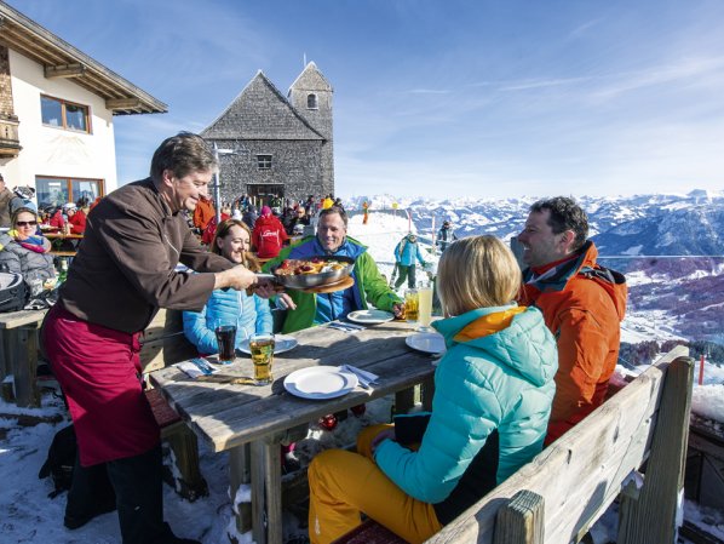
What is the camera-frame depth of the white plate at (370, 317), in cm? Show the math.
Edge pixels: (346, 316), (394, 316)
Real size across the line of sight ~ 33.5 cm
Size in the image = 394 - 346 = 48 px
Focal length ~ 460 px
Depth = focal length * real size / size in the image = 460 * 33.5 / 48 = 321.0 cm
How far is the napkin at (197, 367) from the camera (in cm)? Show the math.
Edge pixels: (175, 365), (218, 370)
Real size across the line of sight ~ 21.1 cm
Size in the image = sqrt((218 - 175)**2 + (370 - 365)**2) = 43 px
Depth = focal length * real size / size in the image = 460 * 21.1 / 43 = 225.7 cm
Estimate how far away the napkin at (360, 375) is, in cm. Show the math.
Edge pixels: (339, 366), (376, 382)
Real size across the line of sight ~ 18.7 cm
Size in the image = sqrt((376 - 339)**2 + (382 - 366)**2) = 40 px
Depth = focal length * real size / size in the image = 460 * 18.7 / 40 = 215.1 cm
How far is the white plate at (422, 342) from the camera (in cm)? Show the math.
Edge pixels: (405, 343), (445, 343)
Real size across the line of sight ~ 22.9 cm
Size in the image = 445 - 405 = 40 px
Depth = focal length * real size / size in the image = 460 * 22.9 / 40 = 263.4 cm
